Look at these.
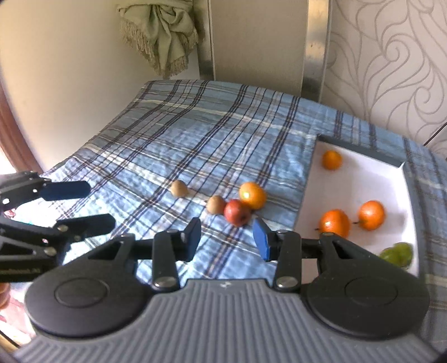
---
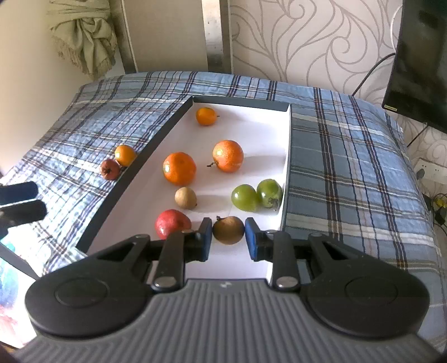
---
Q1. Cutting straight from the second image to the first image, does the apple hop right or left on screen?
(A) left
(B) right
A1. B

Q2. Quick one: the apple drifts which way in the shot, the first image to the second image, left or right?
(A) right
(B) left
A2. B

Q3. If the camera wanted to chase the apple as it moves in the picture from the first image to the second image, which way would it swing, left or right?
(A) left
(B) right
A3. A

